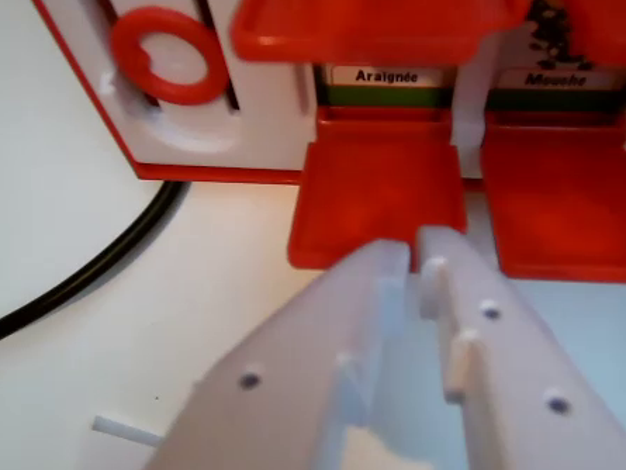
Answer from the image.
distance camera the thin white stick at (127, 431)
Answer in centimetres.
13.7 centimetres

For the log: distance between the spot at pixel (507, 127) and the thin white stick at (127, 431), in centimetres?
12.1 centimetres

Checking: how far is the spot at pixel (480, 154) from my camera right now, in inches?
3.3 inches

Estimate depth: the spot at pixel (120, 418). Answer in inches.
5.4 inches

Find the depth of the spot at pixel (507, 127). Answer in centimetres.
8.5 centimetres

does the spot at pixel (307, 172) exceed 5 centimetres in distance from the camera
yes

